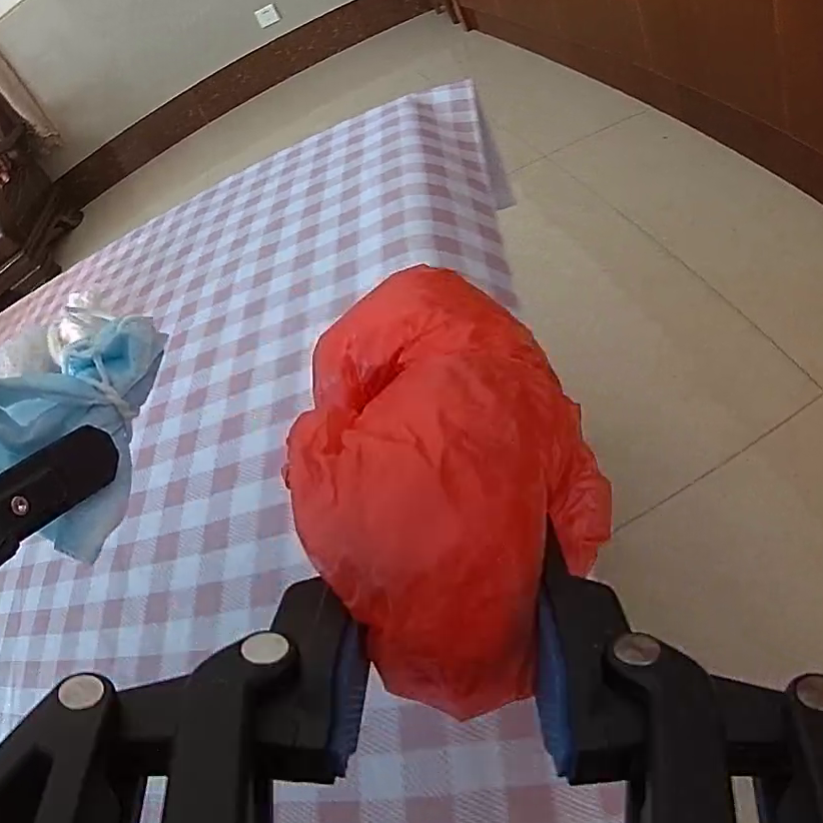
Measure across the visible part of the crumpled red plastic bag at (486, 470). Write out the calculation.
Real size: about 5.4 cm
Endpoints: (318, 571), (580, 415)
Size in pixels = sqrt((580 - 318)^2 + (571 - 415)^2) = 305 px
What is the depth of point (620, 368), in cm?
79.9
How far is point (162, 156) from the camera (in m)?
2.37
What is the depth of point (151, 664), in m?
0.20
